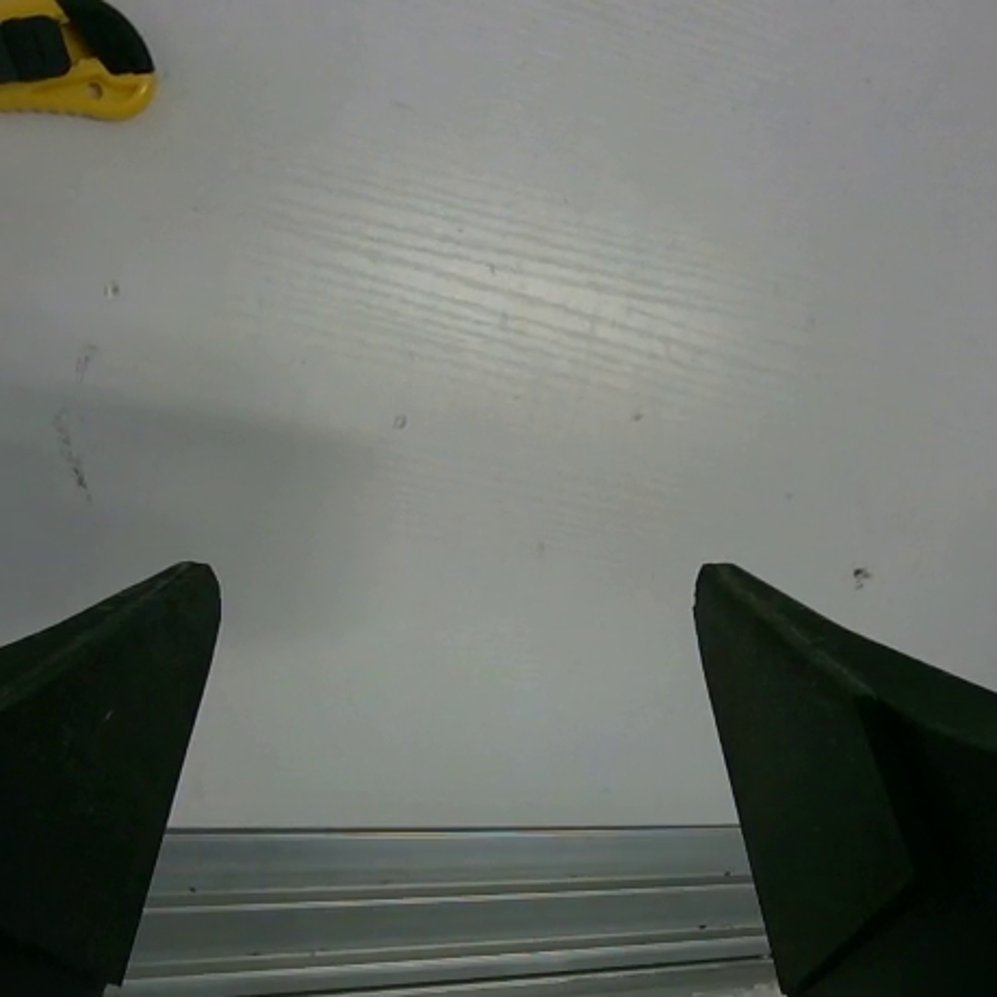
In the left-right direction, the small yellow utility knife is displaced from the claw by ten centimetres to the left.
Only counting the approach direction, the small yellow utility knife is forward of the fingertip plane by thirteen centimetres.
